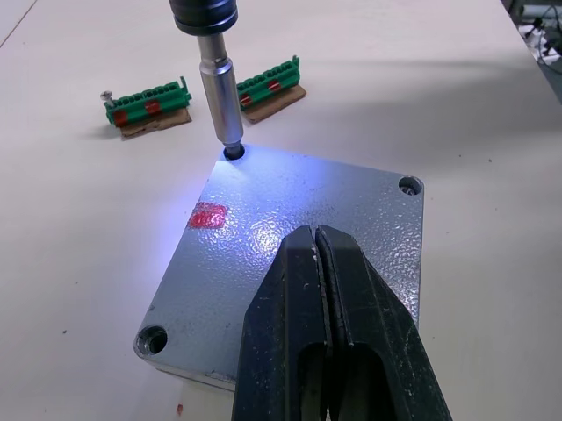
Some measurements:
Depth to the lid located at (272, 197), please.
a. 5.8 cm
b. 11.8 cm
b
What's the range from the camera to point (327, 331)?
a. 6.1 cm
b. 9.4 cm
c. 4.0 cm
a
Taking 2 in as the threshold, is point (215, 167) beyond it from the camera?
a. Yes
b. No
a
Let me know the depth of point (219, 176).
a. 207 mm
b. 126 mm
b
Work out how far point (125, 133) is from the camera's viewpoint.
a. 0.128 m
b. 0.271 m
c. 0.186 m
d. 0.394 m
c
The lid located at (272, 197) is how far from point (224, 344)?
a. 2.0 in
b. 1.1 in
a
